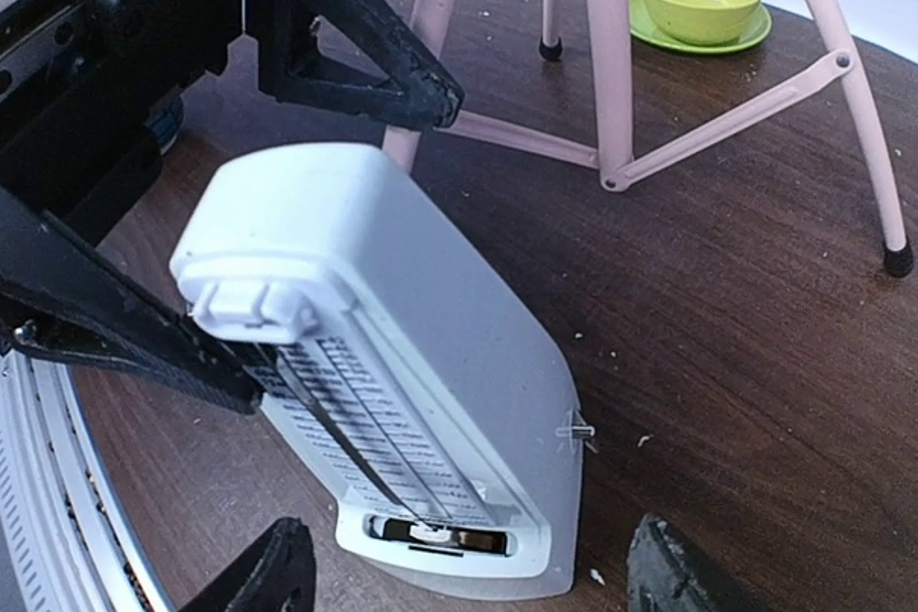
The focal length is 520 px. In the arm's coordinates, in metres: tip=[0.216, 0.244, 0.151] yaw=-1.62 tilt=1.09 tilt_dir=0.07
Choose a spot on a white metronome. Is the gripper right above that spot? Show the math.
White metronome: pixel (408, 350)
Where the gripper would land: (518, 571)
Offset right in the picture ≈ -0.002 m
Offset up in the picture ≈ 0.028 m
Picture right, in the arm's axes = (cos(yaw), sin(yaw)) = (cos(-1.62), sin(-1.62)) = (-0.049, -0.999)
Picture up, in the arm's axes = (-sin(yaw), cos(yaw)) = (0.999, -0.049)
Move = offset right · picture right + offset up · picture up = -0.002 · (-0.049, -0.999) + 0.028 · (0.999, -0.049) = (0.028, 0.001) m
New position = tip + move = (0.216, 0.244) + (0.028, 0.001) = (0.244, 0.245) m
Length of the move = √(0.028² + 0.001²) = 0.028 m
Lined up (within 0.02 m)? 0.028 ≥ 0.02, so no
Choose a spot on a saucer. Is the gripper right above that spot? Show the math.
Saucer: pixel (710, 47)
Where the gripper would land: (518, 571)
Offset right in the picture ≈ 0.190 m
Offset up in the picture ≈ 0.365 m
Picture right, in the arm's axes = (cos(yaw), sin(yaw)) = (cos(-1.62), sin(-1.62)) = (-0.049, -0.999)
Picture up, in the arm's axes = (-sin(yaw), cos(yaw)) = (0.999, -0.049)
Move = offset right · picture right + offset up · picture up = 0.190 · (-0.049, -0.999) + 0.365 · (0.999, -0.049) = (0.355, -0.208) m
New position = tip + move = (0.216, 0.244) + (0.355, -0.208) = (0.571, 0.036) m
Length of the move = √(0.355² + (-0.208)²) = 0.411 m
Lined up (within 0.02 m)? 0.411 ≥ 0.02, so no
